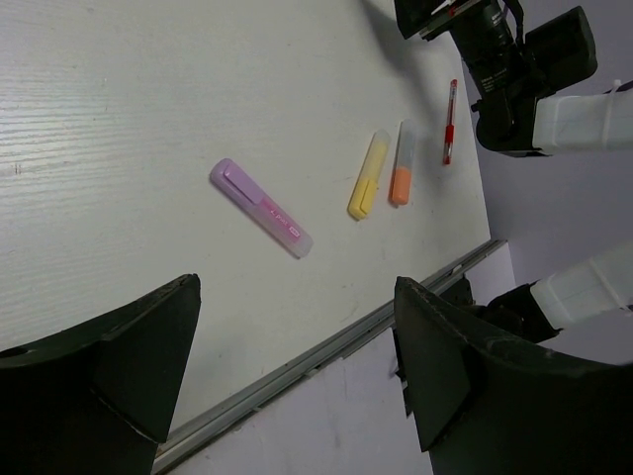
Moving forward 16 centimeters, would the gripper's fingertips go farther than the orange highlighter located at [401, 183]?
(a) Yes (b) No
b
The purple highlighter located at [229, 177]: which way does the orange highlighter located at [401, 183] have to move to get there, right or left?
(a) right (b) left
b
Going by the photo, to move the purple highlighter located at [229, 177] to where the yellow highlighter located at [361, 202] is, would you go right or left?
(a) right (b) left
a
